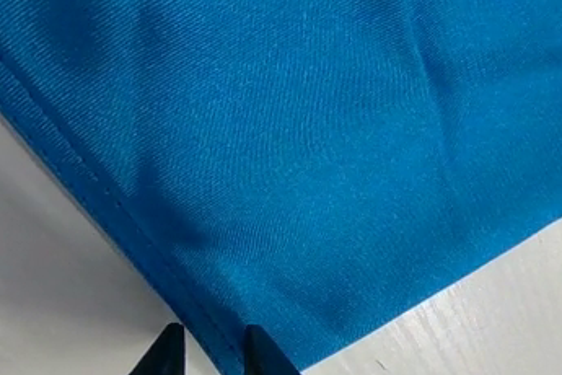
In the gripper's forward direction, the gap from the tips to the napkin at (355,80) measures 0.028m.
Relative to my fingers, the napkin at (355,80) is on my right.
